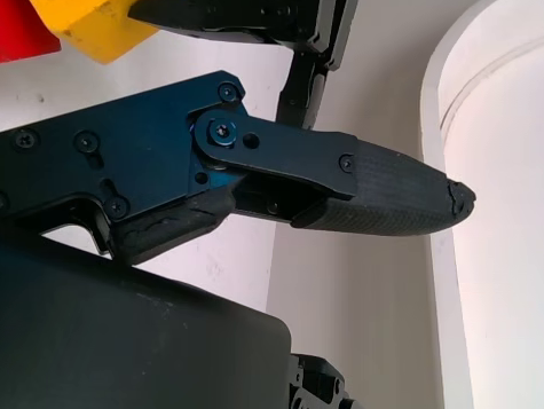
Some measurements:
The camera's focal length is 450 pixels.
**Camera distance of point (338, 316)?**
Its depth is about 83.3 cm.

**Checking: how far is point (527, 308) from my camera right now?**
Depth: 74.1 cm.

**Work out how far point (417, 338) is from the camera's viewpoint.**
Looks like 77.4 cm.

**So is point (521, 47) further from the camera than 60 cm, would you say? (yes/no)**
yes

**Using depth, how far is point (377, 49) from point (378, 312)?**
71.0 cm

